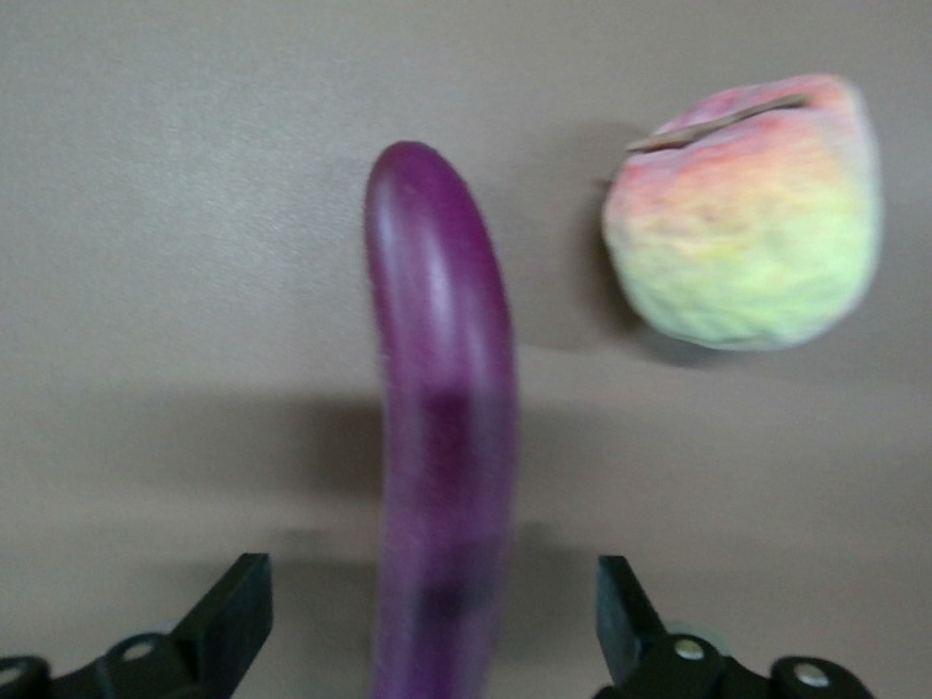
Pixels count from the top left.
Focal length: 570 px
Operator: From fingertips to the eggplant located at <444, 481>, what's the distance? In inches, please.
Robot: 1.1 in
